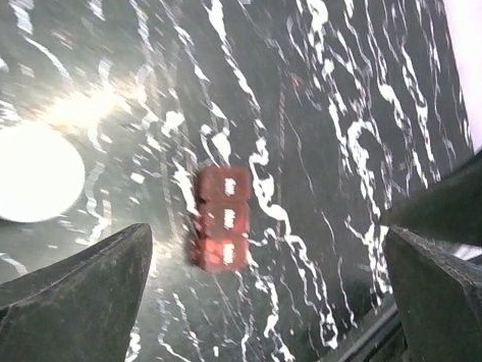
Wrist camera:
1. What's the approach distance from the fingertips to the reddish pill box located at (220, 183)?
12.9 cm
